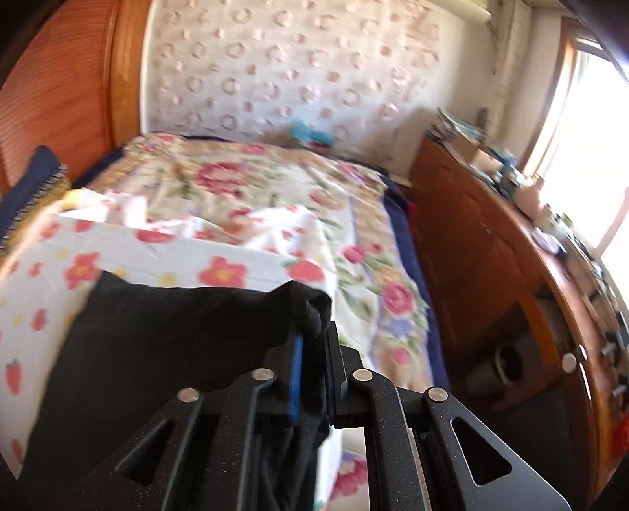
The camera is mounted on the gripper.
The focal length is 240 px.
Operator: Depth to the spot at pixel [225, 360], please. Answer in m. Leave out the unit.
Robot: 0.14
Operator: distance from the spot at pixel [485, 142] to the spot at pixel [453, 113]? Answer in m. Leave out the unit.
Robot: 0.43
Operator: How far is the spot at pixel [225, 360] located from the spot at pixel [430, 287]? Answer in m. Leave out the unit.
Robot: 1.44
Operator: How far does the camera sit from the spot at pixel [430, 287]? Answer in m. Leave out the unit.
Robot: 1.35
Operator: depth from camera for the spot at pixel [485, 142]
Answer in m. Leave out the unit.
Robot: 1.20
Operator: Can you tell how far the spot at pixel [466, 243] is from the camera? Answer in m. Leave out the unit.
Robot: 1.08
